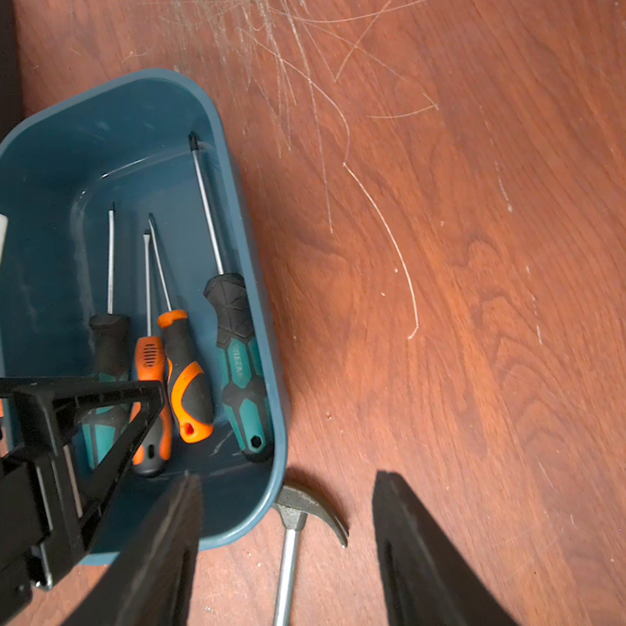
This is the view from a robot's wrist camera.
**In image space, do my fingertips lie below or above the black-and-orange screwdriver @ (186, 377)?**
Below.

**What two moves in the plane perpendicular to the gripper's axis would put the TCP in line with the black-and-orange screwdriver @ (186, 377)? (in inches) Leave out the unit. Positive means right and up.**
-2.7, -2.6

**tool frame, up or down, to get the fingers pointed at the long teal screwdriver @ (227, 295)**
down

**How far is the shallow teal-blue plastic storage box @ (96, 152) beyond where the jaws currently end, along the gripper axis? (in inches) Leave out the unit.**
8.5

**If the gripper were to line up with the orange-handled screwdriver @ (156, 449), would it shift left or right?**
left

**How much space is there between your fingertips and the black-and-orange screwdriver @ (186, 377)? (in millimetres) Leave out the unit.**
159

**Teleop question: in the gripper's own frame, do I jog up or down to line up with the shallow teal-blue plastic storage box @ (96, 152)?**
up

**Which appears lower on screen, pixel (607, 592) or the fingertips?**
Pixel (607, 592).

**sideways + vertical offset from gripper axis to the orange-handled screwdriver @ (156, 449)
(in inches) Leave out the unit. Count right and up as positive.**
-3.5, -4.2

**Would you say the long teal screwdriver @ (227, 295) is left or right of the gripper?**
left

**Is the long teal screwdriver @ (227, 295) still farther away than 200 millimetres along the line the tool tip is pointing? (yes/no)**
No.

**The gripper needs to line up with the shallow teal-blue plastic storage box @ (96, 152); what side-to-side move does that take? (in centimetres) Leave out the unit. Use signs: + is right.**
-14.3

